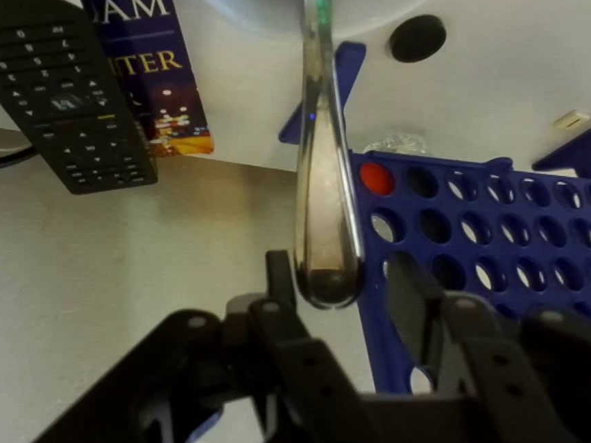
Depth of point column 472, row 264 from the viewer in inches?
approx. 12.6 inches
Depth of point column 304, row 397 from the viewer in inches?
approx. 3.4 inches
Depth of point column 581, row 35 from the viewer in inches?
approx. 12.9 inches
